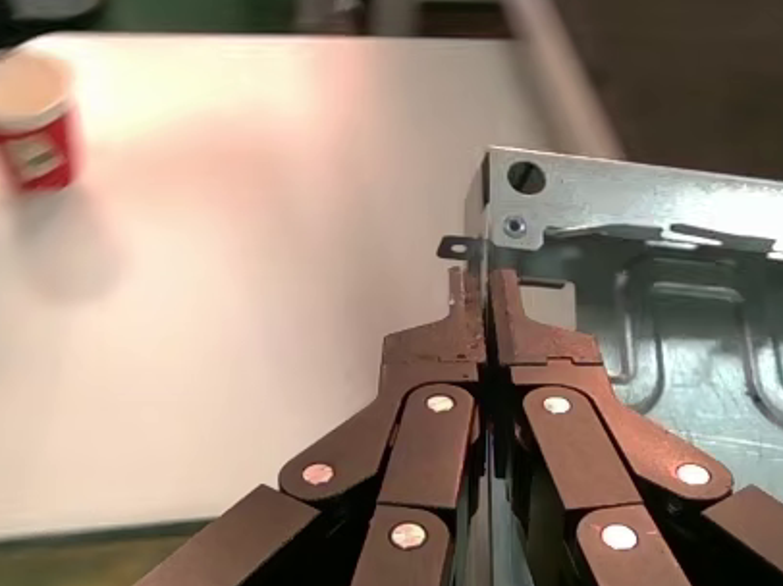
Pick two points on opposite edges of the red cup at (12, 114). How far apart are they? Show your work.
Real span ≈ 11.7 cm
Edges: (5, 50), (21, 190)
Span in the image = √((21 − 5)² + (190 − 50)²) = 141 px
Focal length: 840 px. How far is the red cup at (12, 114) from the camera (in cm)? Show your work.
Depth = focal length × real span / span in the image = 840 × 11.7 / 141 = 69.7 cm
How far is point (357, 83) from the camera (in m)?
0.84
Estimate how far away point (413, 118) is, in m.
0.81
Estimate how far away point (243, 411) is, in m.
0.61
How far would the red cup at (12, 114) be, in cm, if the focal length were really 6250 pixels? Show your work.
Depth = focal length × real span / span in the image = 6250 × 11.7 / 141 = 518.6 cm
